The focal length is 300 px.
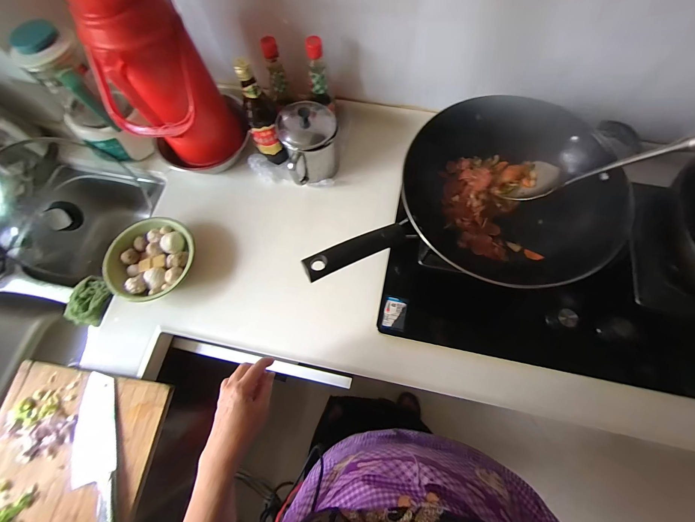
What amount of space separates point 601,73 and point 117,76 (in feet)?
2.621

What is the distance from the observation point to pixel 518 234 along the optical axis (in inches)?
23.77

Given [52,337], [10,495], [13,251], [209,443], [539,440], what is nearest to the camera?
[209,443]

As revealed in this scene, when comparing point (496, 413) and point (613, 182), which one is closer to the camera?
point (613, 182)

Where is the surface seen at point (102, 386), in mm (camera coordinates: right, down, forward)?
(-460, 234, 564)

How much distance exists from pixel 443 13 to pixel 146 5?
1.613 feet

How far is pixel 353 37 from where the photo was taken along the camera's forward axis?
0.618m

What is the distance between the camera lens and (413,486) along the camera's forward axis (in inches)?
15.08

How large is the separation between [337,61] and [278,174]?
0.278m

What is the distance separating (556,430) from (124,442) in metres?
1.458

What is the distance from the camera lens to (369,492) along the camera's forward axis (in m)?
0.373

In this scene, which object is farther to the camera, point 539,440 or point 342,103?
point 539,440

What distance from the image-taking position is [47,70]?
1.801 ft

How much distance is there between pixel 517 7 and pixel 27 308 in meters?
1.326

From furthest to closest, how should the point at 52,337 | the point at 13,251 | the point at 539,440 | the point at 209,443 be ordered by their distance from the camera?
the point at 539,440 → the point at 52,337 → the point at 13,251 → the point at 209,443

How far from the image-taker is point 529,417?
1265mm

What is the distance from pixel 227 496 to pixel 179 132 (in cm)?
59.5

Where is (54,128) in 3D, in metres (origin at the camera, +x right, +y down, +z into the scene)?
(-0.728, -0.328, 0.746)

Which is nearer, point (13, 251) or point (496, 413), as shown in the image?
point (13, 251)

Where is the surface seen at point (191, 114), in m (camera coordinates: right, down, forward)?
(-0.275, -0.258, 0.530)

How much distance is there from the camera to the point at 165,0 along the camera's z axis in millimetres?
468

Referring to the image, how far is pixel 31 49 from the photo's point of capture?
1.795ft

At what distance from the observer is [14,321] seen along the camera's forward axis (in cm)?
82.3
